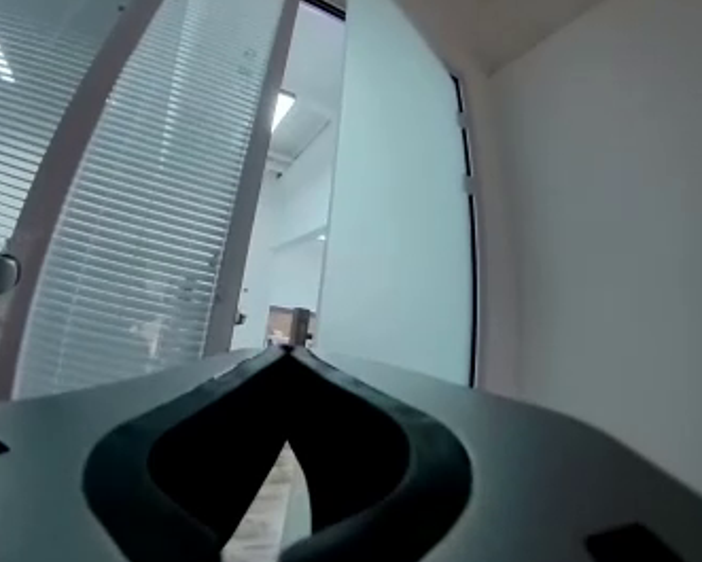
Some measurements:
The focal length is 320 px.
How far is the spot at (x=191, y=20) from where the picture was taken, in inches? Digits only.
25.9
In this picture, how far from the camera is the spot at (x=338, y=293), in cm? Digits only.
55.2
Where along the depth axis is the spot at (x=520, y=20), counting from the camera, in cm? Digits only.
145.5
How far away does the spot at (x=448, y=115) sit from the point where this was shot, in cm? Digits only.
129.6
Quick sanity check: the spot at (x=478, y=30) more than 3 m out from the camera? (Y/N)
N
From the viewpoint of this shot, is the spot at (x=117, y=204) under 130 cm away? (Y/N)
Y
